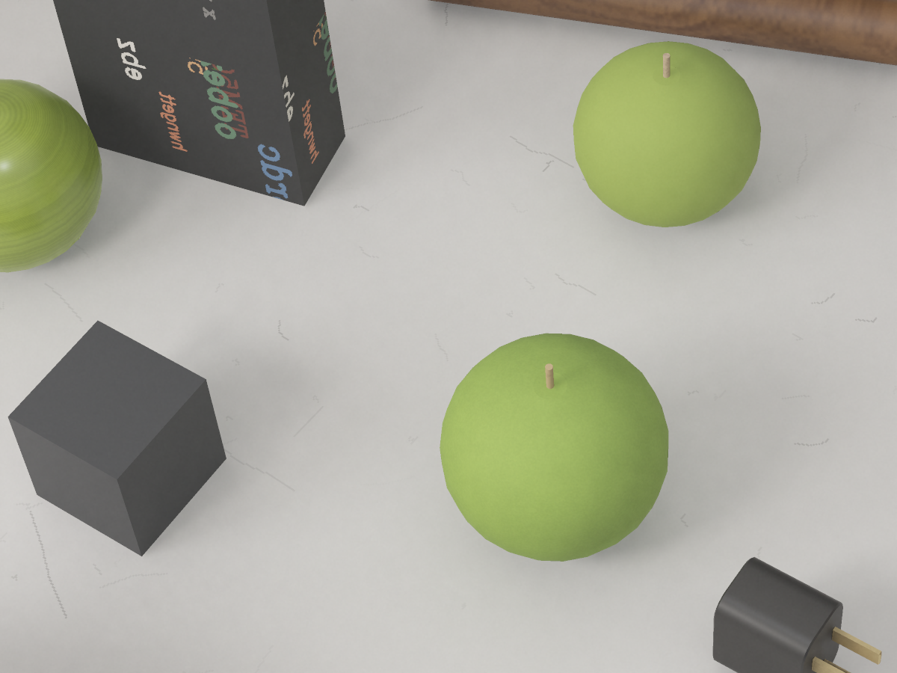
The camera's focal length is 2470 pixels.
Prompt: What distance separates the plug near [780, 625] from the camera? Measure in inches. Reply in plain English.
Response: 30.2 inches, roughly.

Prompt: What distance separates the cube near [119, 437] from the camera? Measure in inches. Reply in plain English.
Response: 32.2 inches, roughly.

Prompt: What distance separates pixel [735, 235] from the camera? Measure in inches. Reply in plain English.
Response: 35.8 inches, roughly.

